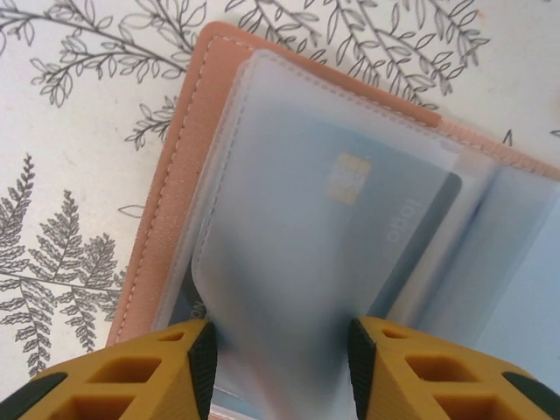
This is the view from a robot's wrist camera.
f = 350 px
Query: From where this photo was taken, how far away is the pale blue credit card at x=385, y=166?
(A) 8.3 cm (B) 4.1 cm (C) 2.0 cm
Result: A
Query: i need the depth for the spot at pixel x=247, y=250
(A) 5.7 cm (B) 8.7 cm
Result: B
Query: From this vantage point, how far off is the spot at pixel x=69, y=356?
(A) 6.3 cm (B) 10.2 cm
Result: B
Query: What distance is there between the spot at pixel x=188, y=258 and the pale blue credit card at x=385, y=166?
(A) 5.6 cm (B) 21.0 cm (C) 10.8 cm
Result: A
